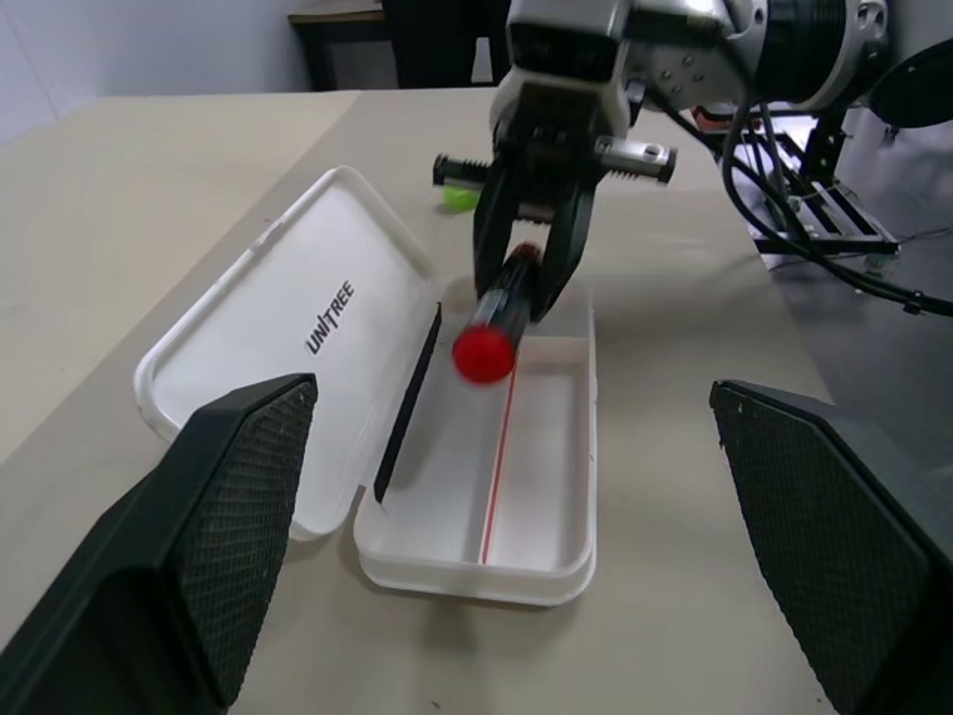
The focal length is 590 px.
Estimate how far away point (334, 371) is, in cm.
26.6
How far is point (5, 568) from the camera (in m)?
0.23
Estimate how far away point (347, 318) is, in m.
0.29
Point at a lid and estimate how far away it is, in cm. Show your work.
Location: (329, 297)
Opposite edges: (226, 273), (390, 429)
Size in pixels = sqrt((390 - 226)**2 + (429 - 273)**2) = 226 px
Actual size ~ 10.0 cm
Distance = focal length * actual size / size in pixels = 590 * 10.0 / 226 = 26.1 cm
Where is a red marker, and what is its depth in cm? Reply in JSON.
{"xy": [487, 343], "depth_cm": 19.9}
